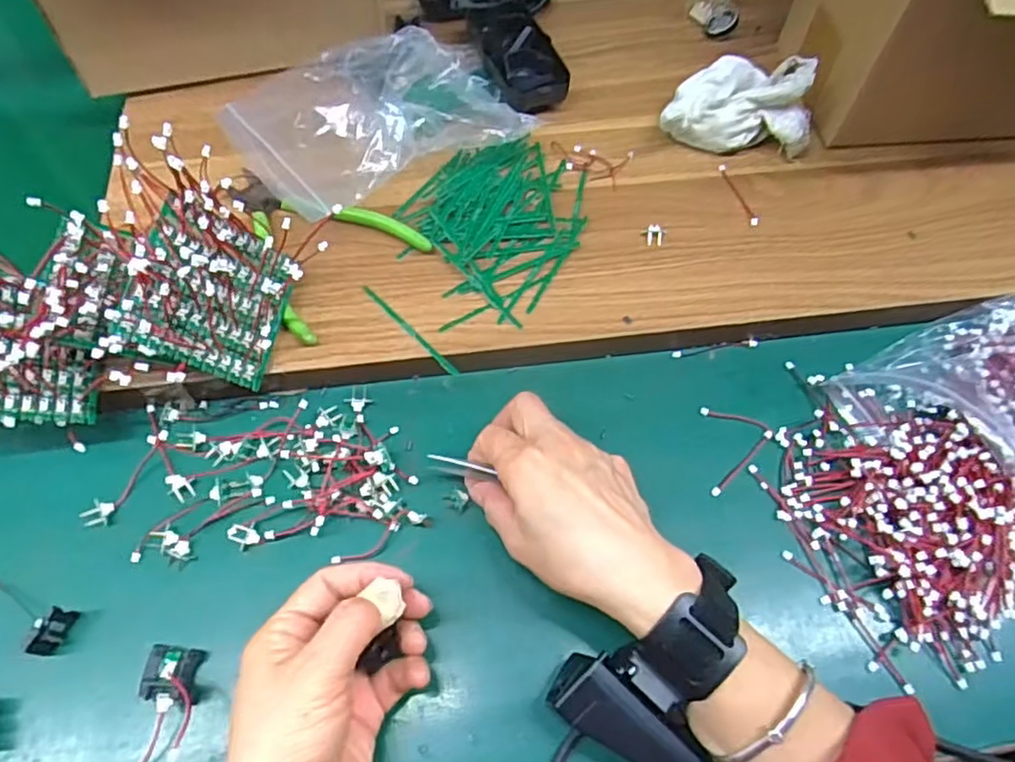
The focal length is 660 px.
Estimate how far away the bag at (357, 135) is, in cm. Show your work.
Edge pixels: (217, 117), (534, 123)
Actual size ≈ 22.5 cm
Size in the image = √((534 - 217)² + (123 - 117)²) = 317 px
Distance from the camera = focal length · actual size / size in the image = 660 · 22.5 / 317 = 46.8 cm
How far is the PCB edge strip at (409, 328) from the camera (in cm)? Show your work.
Edge pixels: (366, 286), (454, 374)
Actual size ≈ 7.8 cm
Size in the image = √((454 - 366)² + (374 - 286)²) = 124 px
Distance from the camera = focal length · actual size / size in the image = 660 · 7.8 / 124 = 41.5 cm
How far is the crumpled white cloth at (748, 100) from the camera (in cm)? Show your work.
Edge pixels: (658, 117), (811, 117)
Actual size ≈ 10.9 cm
Size in the image = 811 - 658 = 153 px
Distance from the camera = focal length · actual size / size in the image = 660 · 10.9 / 153 = 47.0 cm
